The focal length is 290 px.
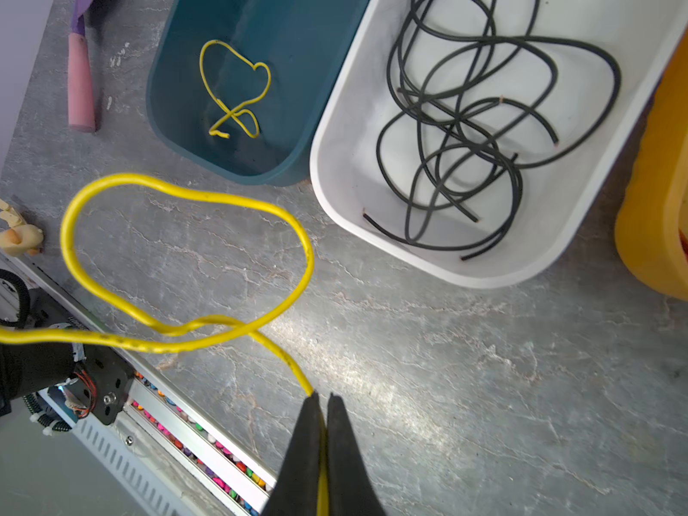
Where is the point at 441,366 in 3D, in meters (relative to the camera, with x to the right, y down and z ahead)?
(0.078, 0.082, 0.246)

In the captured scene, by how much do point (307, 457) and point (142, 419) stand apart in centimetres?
36.8

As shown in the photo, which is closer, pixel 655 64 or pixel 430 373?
pixel 655 64

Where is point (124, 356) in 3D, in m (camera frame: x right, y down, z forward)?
(-0.261, 0.109, 0.326)

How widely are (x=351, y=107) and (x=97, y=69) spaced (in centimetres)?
36.0

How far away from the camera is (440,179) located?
0.752ft

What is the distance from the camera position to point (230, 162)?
0.280 meters

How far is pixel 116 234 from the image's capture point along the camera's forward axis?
32.8cm

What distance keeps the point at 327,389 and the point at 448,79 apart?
26.9 centimetres

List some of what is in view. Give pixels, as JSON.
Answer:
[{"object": "looped yellow cable", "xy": [123, 179]}]

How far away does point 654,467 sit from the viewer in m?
0.217

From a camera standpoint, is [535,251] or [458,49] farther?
[458,49]

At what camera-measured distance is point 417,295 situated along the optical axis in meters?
0.250

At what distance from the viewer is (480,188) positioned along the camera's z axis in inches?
9.04

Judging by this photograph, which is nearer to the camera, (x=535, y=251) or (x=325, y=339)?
(x=535, y=251)

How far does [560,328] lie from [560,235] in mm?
94

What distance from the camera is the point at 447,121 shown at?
0.232 m

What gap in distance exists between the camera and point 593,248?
0.223 m
